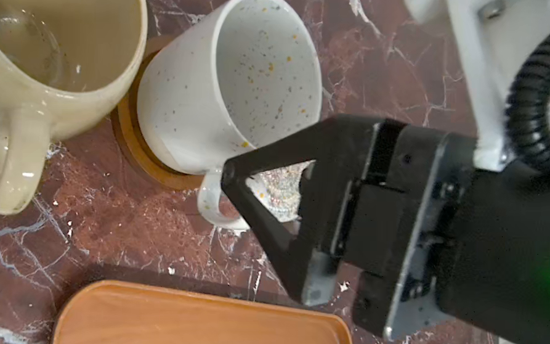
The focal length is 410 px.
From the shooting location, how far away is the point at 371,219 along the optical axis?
0.507 ft

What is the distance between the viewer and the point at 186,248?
0.317 m

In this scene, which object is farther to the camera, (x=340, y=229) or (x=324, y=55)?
(x=324, y=55)

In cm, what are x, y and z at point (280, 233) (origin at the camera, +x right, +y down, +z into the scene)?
(0.1, 2.5, 18.3)

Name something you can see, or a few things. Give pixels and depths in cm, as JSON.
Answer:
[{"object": "round wooden coaster", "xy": [148, 159], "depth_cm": 28.8}]

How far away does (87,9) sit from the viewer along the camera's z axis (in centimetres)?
21.4

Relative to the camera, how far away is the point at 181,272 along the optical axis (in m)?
0.310

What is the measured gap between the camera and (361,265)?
15.3 cm

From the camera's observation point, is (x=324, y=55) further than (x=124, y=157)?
Yes

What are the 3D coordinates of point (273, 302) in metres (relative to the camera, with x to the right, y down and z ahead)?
(-0.003, 0.111, 0.383)

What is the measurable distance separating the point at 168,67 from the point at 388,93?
36.7cm

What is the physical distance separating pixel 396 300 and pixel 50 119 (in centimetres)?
15.0

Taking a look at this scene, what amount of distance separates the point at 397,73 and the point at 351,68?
0.312ft

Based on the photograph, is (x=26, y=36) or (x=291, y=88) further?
(x=291, y=88)

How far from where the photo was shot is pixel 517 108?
0.505ft

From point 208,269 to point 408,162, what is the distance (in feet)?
0.715

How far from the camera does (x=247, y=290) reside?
14.18 inches

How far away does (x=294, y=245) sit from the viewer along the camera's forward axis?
0.556 feet
